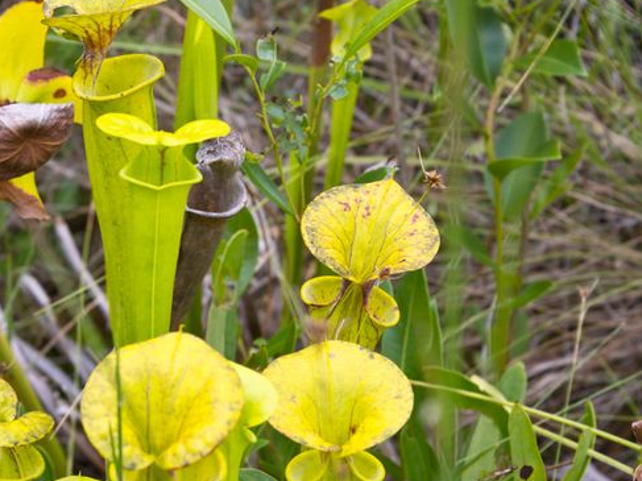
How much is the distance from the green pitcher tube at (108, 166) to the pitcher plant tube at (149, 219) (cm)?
Straight line: 4.4 centimeters.
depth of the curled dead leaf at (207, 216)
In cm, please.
109.8 centimeters, roughly.
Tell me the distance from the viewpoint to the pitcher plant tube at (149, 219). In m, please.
Looks like 0.964 meters.
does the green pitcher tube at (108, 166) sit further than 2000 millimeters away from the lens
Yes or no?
no
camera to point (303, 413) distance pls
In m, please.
Roughly 0.954 meters.
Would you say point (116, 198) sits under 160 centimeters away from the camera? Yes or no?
yes
